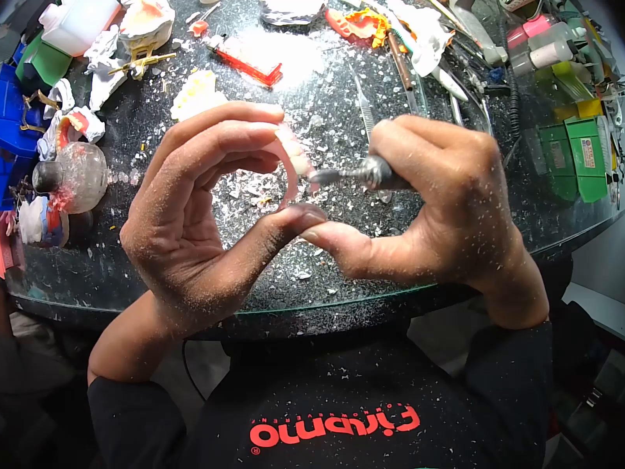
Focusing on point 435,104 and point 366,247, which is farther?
point 435,104

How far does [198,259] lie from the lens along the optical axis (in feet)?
0.345

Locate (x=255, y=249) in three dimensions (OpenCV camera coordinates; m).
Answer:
(-0.026, 0.007, 0.109)

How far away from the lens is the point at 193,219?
0.124 meters

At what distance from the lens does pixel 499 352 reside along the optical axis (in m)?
0.177

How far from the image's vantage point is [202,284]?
4.12 inches

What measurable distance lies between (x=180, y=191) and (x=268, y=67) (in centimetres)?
16.9

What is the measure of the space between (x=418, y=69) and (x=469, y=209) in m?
0.180

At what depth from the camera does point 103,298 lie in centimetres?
20.2

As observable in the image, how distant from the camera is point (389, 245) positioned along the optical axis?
0.109 m

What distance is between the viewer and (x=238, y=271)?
10.7 centimetres

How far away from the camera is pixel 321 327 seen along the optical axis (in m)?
0.229

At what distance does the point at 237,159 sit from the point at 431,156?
95mm

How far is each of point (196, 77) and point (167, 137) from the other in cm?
12.9

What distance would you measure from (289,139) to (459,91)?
8.46 inches

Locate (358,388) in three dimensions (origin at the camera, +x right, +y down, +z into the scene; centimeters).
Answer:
(4.7, 15.5, 20.3)

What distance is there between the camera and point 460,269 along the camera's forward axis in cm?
10.8

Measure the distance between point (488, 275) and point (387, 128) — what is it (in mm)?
102

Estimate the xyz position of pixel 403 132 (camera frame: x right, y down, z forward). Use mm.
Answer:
(43, -47, 99)
